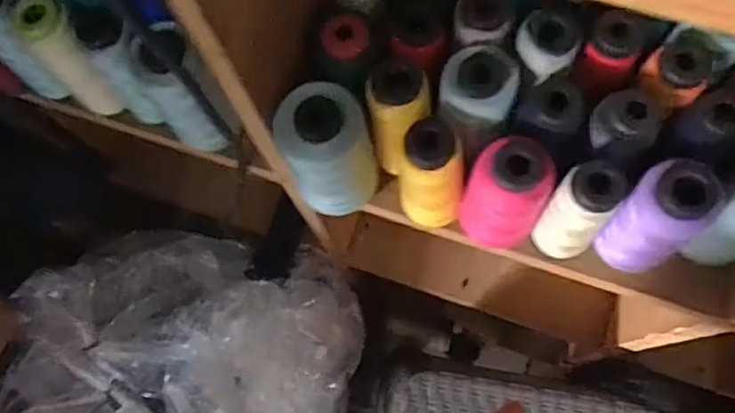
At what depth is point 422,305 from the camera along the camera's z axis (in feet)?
3.48

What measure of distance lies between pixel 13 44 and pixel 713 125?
1.512 feet

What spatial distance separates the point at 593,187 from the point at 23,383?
68.4 centimetres

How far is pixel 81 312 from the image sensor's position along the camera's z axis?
69.8cm

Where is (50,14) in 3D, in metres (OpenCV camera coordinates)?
(-0.210, -0.127, 0.419)

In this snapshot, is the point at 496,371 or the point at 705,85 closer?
the point at 705,85

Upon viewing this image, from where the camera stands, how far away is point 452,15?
404 millimetres

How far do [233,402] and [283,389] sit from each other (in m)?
0.06

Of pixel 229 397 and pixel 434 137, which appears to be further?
pixel 229 397

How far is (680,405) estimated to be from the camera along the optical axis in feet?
3.04

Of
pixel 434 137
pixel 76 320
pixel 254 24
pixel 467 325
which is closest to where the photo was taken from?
pixel 254 24

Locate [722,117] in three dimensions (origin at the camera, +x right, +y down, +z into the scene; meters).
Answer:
(0.205, -0.051, 0.367)

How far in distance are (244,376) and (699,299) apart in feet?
1.52

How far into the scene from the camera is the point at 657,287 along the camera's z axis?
465 millimetres

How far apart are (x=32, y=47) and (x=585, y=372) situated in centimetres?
87.8

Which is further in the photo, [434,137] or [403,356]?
[403,356]

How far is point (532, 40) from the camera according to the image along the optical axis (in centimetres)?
38.4

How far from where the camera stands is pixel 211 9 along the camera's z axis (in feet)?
0.93

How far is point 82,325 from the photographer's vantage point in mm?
689

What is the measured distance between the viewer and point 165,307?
0.76 metres

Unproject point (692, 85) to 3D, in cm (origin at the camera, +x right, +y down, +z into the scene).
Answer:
(19.1, -7.1, 37.2)

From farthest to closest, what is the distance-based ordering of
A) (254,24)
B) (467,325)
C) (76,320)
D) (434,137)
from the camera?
(467,325)
(76,320)
(434,137)
(254,24)

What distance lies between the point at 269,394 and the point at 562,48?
18.66 inches
